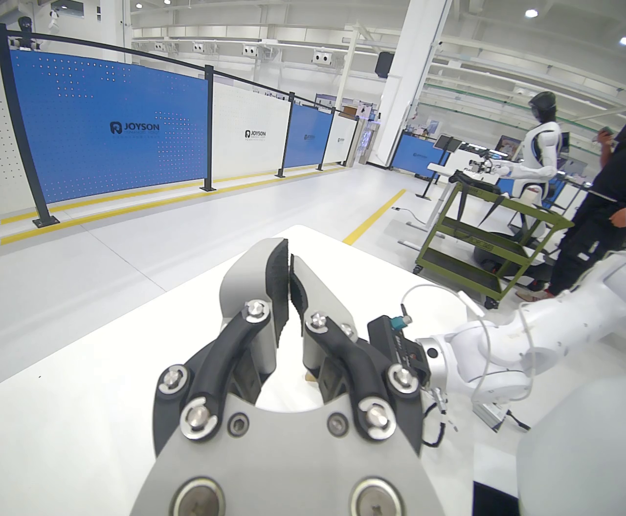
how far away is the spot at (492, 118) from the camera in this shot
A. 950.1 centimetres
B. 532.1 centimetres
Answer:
B
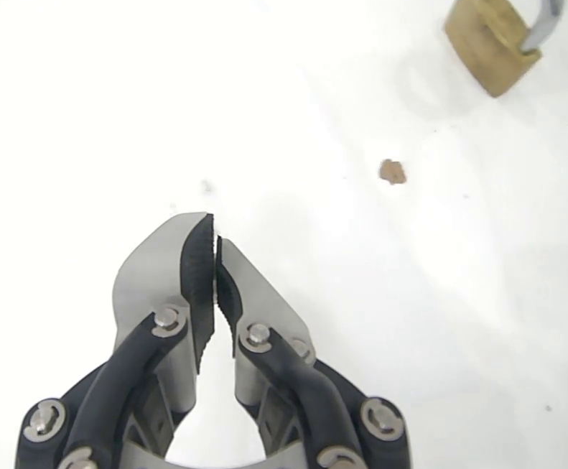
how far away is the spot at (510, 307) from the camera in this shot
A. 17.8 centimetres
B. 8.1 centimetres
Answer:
A
